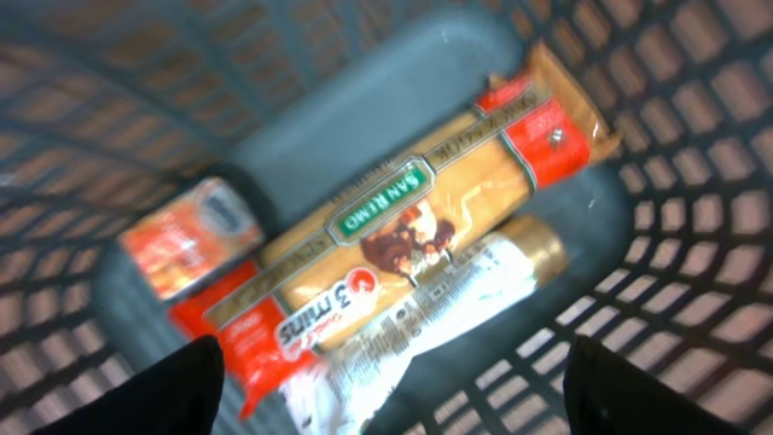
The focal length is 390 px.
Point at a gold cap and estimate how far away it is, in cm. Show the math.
Pixel: (529, 233)
Edges: (516, 217), (558, 274)
Size in pixels = sqrt((558 - 516)^2 + (274 - 217)^2) = 71 px
Actual size: about 4.5 cm
Distance from the camera = focal length * actual size / size in pixels = 390 * 4.5 / 71 = 24.7 cm
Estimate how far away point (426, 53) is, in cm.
28.8
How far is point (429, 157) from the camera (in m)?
0.259
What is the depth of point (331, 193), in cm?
28.7
